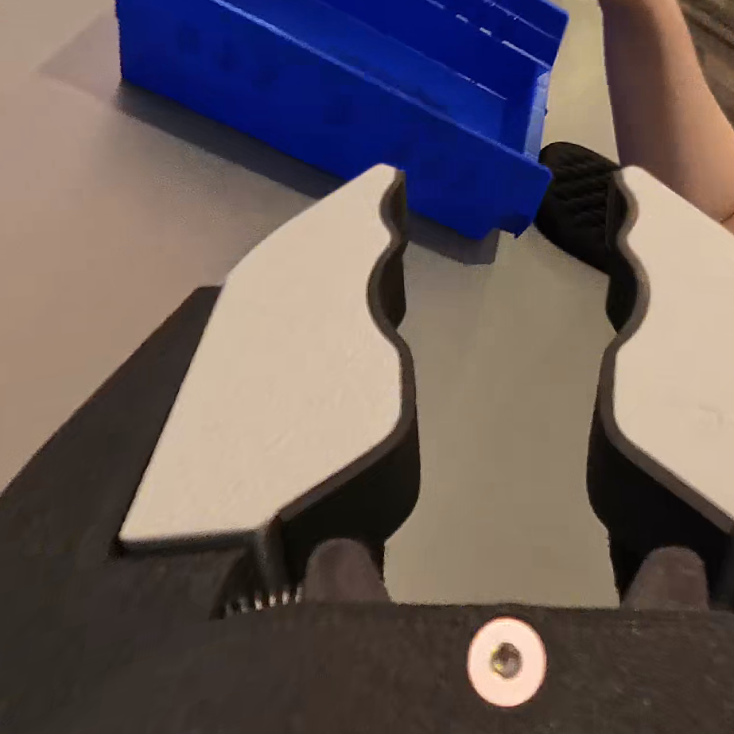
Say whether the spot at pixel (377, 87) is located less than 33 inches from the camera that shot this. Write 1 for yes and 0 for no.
1
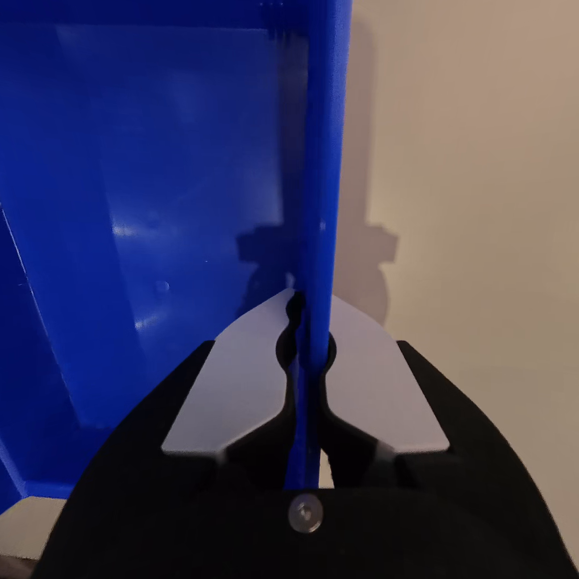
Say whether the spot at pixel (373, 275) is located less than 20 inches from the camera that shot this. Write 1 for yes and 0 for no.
1
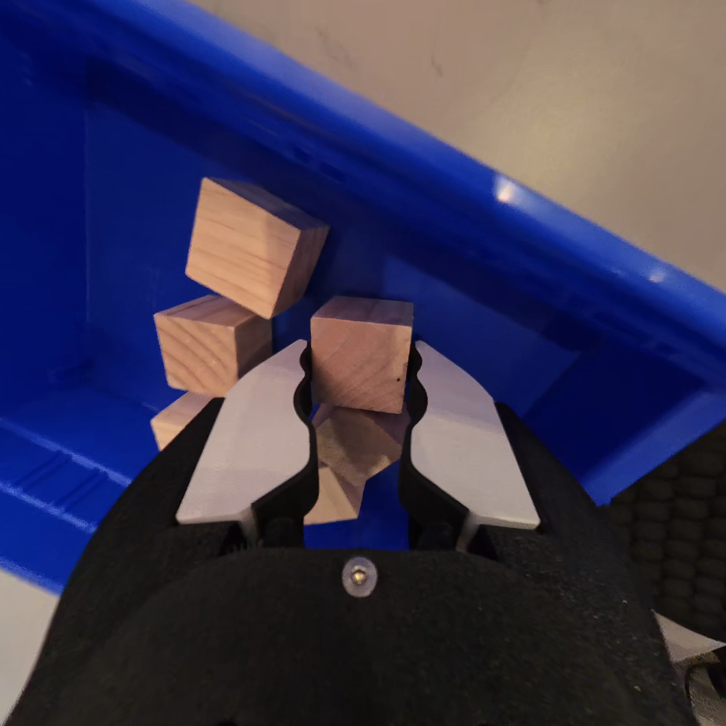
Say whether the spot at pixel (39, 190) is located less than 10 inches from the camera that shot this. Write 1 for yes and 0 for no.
1
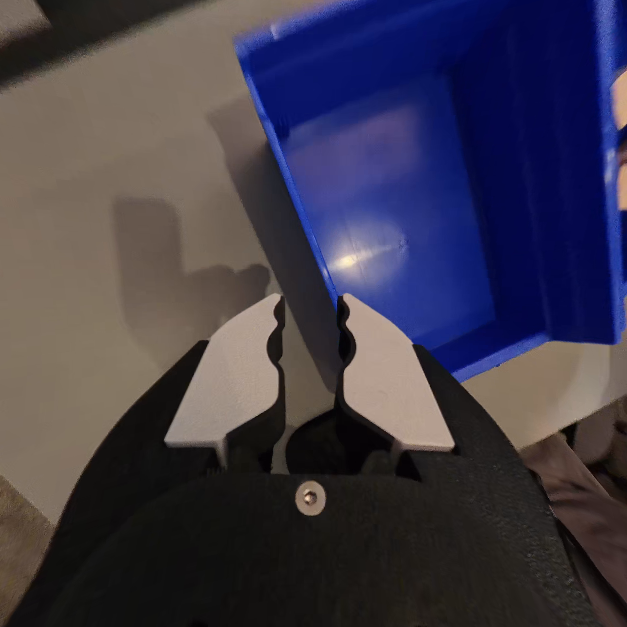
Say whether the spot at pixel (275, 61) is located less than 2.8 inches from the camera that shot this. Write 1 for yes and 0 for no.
0
